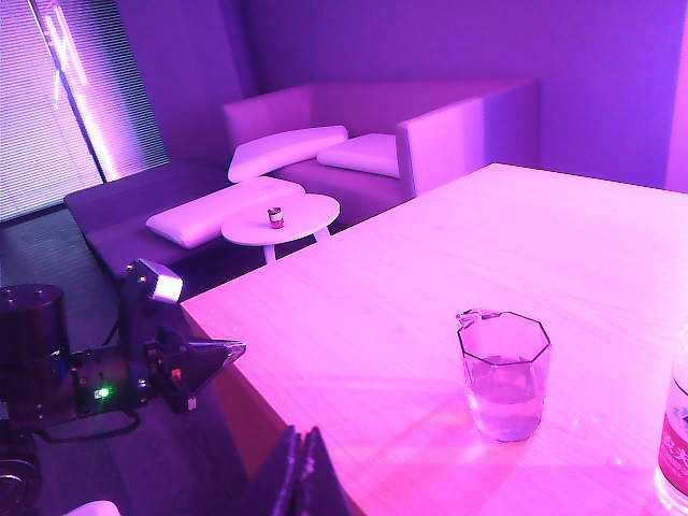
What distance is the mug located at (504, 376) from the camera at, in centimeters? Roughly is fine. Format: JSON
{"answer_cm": 42}

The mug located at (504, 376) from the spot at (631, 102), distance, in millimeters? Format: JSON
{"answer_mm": 1625}

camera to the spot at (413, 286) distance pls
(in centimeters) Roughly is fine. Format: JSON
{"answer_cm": 74}

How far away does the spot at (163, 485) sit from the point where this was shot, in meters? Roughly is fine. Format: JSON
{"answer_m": 1.42}

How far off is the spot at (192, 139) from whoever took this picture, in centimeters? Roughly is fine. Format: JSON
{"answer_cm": 351}

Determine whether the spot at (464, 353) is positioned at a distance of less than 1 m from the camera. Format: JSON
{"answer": true}

